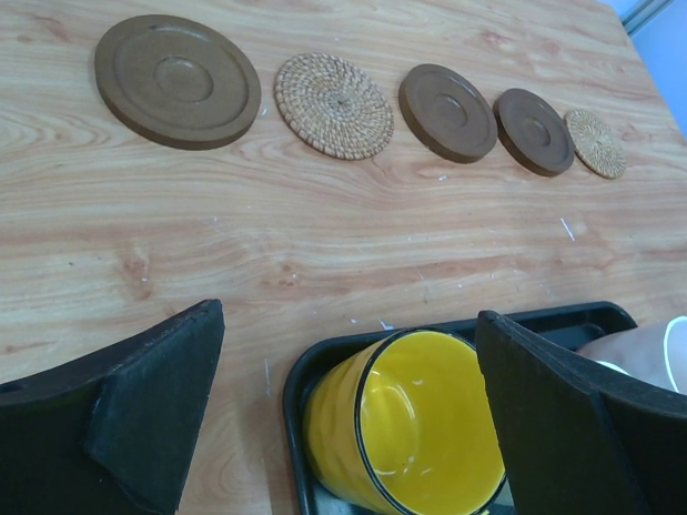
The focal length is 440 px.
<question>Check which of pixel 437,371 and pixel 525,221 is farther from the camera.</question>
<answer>pixel 525,221</answer>
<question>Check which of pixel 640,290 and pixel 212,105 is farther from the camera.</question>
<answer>pixel 640,290</answer>
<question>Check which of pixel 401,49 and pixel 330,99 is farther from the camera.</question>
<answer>pixel 401,49</answer>
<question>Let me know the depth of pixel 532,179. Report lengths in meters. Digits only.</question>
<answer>0.449</answer>
